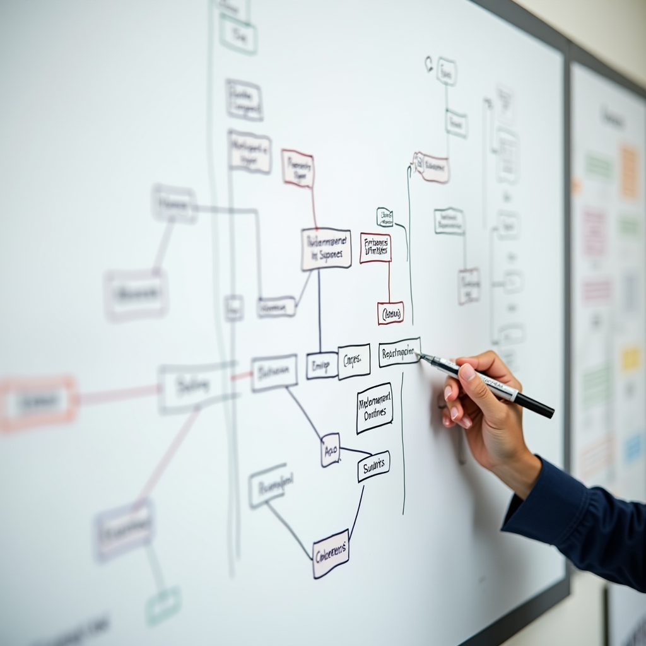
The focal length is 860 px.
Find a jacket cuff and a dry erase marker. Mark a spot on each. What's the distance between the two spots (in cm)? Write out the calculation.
Jacket cuff: pixel (548, 507), depth ≈ 81.6 cm
Dry erase marker: pixel (493, 385), depth ≈ 75.0 cm
Difference across the image ≈ 13.7 cm
Depth difference = 81.6 − 75.0 = 6.6 cm
Straight-line distance = √(difference across the image² + depth difference²) = √(13.7² + 6.6²) = 15.2 cm
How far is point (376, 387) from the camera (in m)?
0.714
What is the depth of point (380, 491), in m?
0.719
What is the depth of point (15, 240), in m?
0.531
